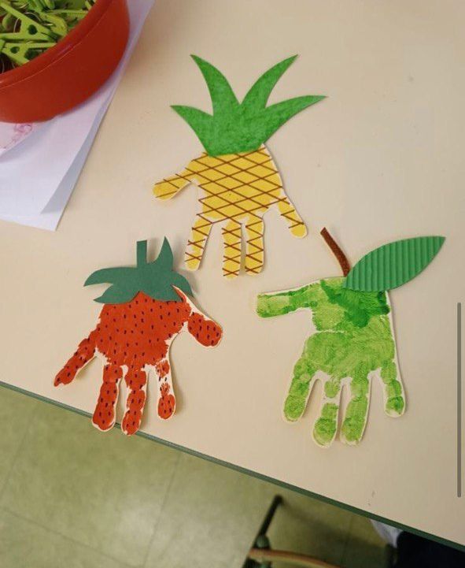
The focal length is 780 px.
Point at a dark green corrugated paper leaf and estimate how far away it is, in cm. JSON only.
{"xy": [393, 264], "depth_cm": 61.1}
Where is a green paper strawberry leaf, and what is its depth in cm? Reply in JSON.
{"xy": [142, 278], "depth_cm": 64.1}
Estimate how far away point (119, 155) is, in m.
0.683
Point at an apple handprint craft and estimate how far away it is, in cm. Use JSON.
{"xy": [351, 335], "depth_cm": 60.0}
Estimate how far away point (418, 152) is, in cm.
63.5
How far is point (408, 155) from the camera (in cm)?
63.7
